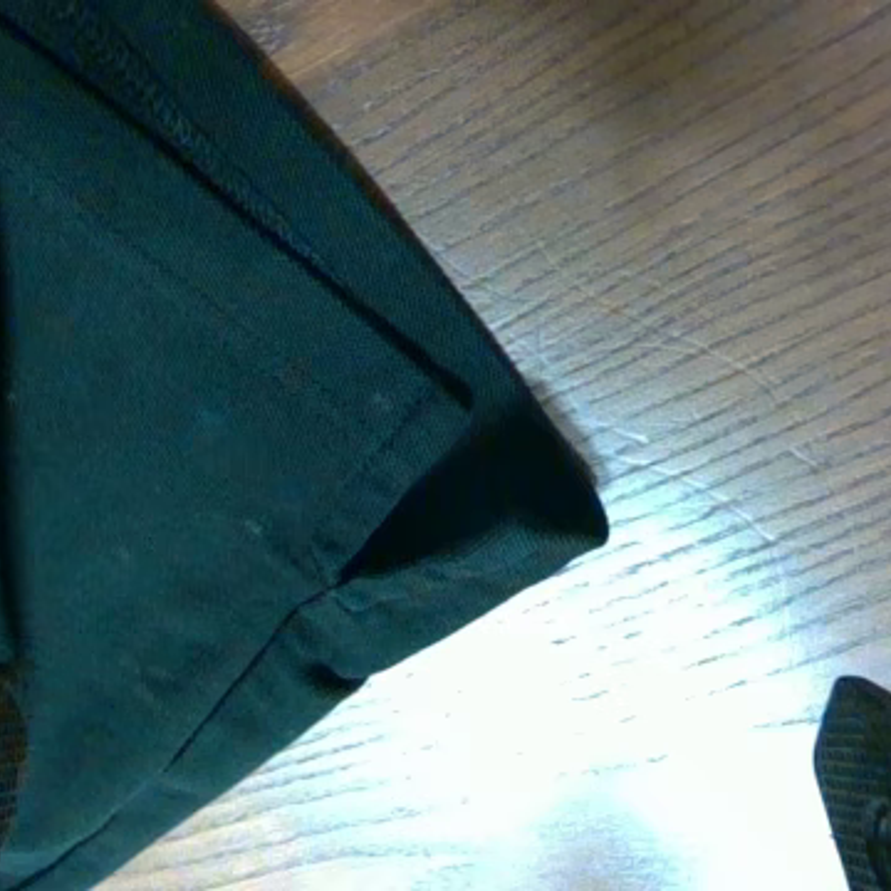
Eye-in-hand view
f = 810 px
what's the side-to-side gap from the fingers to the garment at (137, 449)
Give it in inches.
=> Just about 2 inches left.
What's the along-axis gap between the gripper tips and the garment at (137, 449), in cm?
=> Around 7 centimeters to go.
